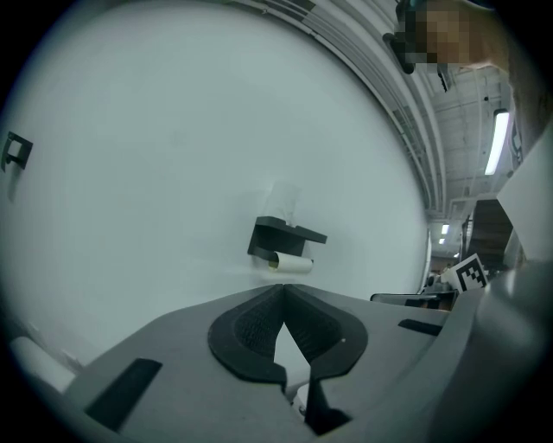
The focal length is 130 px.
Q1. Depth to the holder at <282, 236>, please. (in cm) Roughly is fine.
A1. around 36 centimeters

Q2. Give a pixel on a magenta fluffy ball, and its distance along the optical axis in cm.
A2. no magenta fluffy ball in view

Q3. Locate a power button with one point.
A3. can't see any power button

